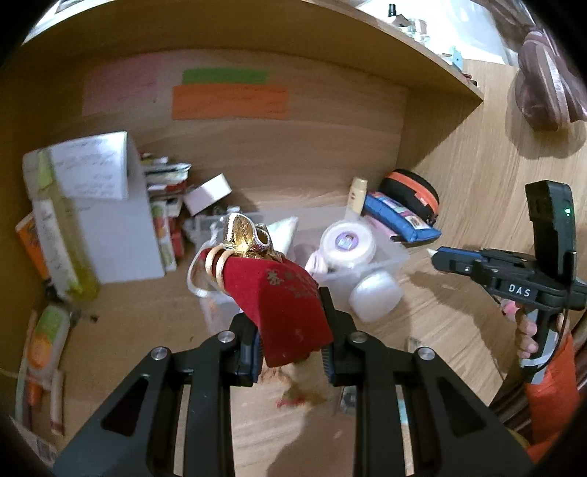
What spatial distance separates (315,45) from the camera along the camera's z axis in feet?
0.84

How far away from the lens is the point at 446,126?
1.208 feet

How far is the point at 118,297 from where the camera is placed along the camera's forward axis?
0.791ft

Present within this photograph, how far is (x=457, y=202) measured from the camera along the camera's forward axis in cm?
39.0

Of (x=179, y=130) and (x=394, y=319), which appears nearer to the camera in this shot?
(x=394, y=319)

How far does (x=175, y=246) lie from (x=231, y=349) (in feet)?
0.92

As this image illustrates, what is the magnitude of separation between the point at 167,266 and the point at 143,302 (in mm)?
73

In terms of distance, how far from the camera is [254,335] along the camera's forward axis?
80 millimetres

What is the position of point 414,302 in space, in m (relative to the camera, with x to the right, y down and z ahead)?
(0.185, 0.100, 0.298)

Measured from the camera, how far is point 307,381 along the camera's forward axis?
0.631 ft

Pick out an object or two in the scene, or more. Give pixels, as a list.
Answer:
- red pouch (290, 305)

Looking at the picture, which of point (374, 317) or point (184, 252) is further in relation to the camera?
point (184, 252)

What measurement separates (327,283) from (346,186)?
34.4cm

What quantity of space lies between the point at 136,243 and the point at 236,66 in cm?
32.3

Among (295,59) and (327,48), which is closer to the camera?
(327,48)

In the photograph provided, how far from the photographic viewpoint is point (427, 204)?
0.41m

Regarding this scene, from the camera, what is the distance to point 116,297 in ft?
0.79

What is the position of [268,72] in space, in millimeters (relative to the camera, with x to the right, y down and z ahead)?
(-43, -291, 321)
